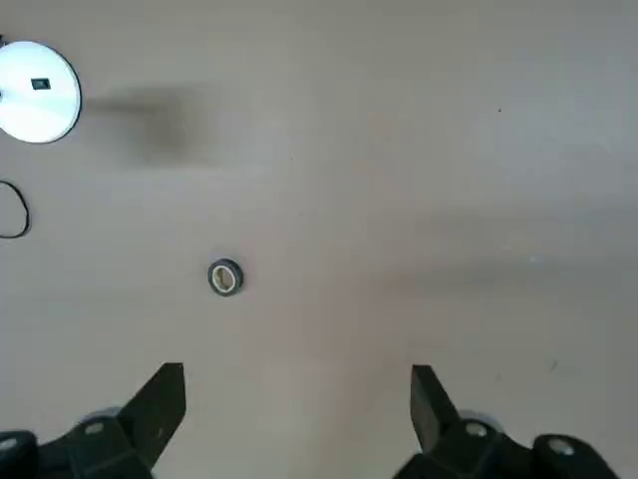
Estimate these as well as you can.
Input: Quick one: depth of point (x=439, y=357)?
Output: 23.8 in.
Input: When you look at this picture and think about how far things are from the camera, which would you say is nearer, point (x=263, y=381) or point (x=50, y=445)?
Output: Point (x=50, y=445).
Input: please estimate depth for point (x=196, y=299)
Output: 23.8 in.
